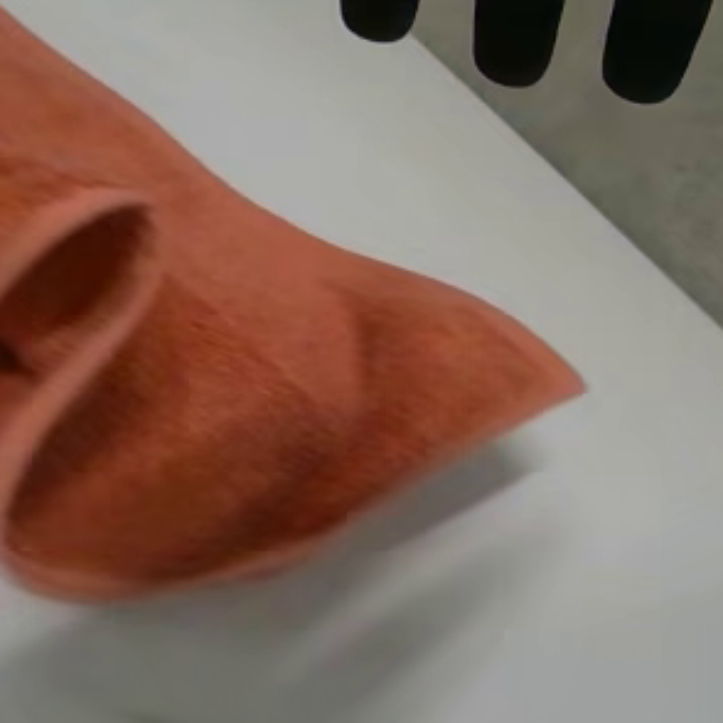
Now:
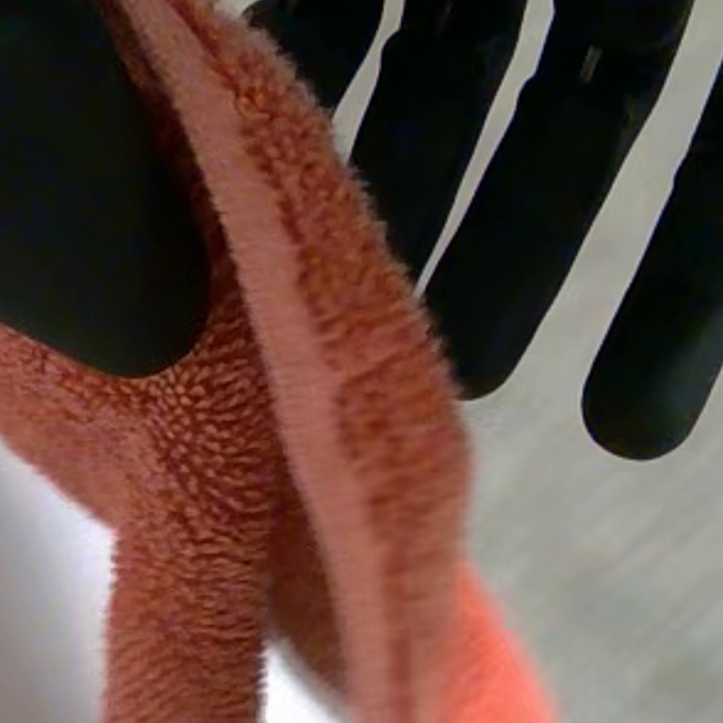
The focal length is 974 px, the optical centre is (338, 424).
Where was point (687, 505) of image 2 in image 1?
out of view
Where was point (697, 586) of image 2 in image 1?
out of view
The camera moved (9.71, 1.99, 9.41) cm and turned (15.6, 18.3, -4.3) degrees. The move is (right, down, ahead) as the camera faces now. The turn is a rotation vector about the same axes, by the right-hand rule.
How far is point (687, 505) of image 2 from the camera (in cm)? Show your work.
In image 1: out of view, so can't triangulate
Depth by eye ≈ 49.4 cm
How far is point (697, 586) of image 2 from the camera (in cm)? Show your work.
In image 1: out of view, so can't triangulate
Depth by eye ≈ 49.2 cm
